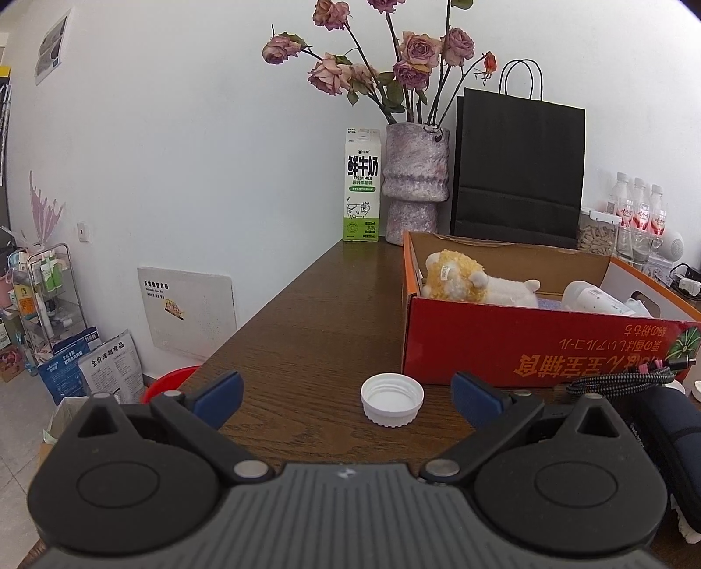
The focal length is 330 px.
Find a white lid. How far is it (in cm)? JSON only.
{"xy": [393, 398], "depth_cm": 20.8}
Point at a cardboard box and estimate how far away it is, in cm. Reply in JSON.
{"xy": [509, 346], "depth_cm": 21.3}
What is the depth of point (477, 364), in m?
0.224
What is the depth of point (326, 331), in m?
0.322
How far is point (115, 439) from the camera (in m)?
0.058
